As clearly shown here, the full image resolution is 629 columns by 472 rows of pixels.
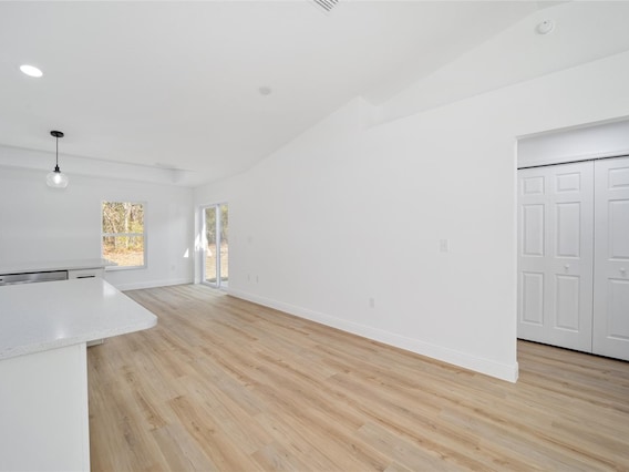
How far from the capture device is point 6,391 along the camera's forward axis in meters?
1.14

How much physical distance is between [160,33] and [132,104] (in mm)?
1344

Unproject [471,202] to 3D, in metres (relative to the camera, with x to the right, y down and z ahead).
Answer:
(1.50, -0.32, 2.70)

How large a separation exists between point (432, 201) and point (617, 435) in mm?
2154

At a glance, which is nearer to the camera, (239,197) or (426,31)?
(426,31)

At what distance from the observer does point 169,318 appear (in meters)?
4.58

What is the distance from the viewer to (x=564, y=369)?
2.61 meters

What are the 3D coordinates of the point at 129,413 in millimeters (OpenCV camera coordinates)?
(-1326, 1280, 2178)

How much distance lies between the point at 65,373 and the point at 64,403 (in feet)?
0.39

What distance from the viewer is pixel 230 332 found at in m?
3.86

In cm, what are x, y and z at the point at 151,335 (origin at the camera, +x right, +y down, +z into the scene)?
(-205, 125, 381)

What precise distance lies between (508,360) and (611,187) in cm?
206

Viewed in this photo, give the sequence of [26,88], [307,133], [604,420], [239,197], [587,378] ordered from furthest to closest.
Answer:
[239,197] → [307,133] → [26,88] → [587,378] → [604,420]

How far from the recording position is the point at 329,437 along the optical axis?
186 centimetres

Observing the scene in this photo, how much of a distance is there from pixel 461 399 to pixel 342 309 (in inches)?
73.8

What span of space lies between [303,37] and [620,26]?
2.40 meters

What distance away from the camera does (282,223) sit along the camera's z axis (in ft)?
16.1

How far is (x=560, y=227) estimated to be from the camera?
3.08m

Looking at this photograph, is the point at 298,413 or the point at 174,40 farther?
the point at 174,40

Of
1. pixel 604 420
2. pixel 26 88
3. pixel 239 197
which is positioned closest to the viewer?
pixel 604 420

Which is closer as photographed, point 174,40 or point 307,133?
point 174,40

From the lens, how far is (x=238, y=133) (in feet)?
14.3

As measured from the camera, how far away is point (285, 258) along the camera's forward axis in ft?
15.9
